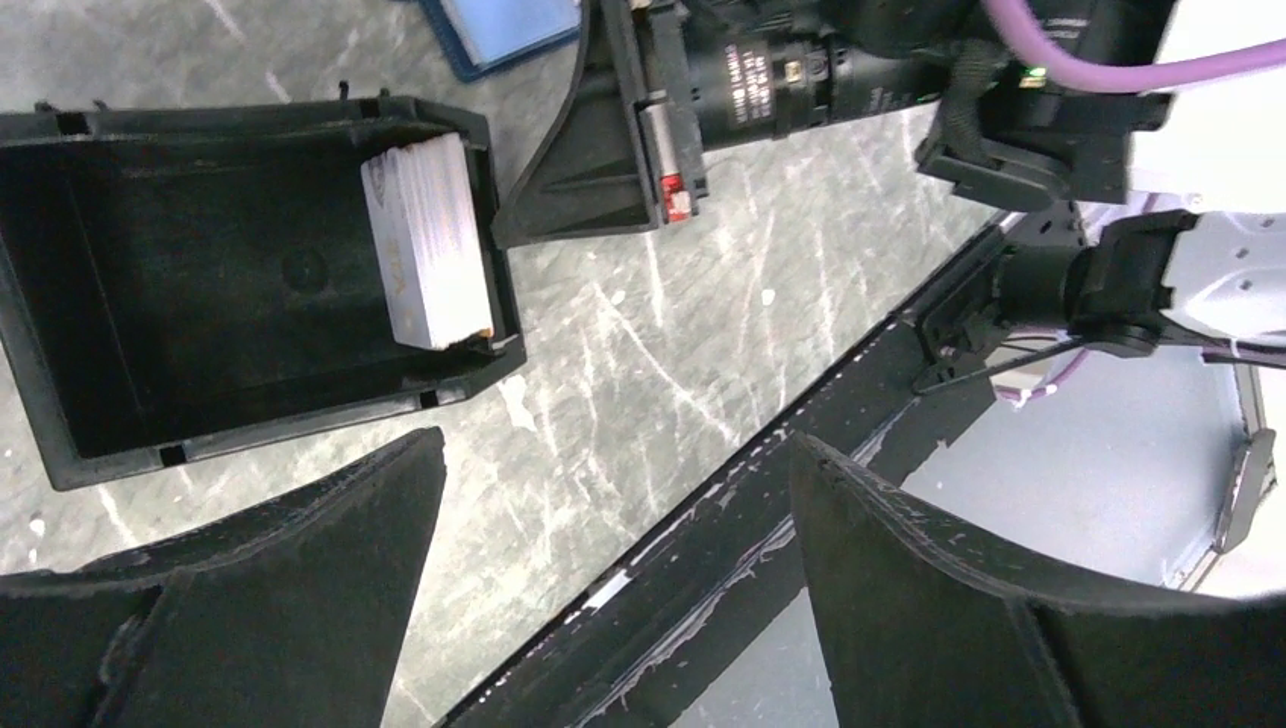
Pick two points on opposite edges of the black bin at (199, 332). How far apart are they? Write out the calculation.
Real size ≈ 11.8 cm
Opposite edges: (225, 110), (277, 438)
Size in pixels = sqrt((277 - 225)^2 + (438 - 110)^2) = 332 px
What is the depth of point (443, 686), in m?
0.37
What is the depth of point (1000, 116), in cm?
24.7
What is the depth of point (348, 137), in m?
0.27
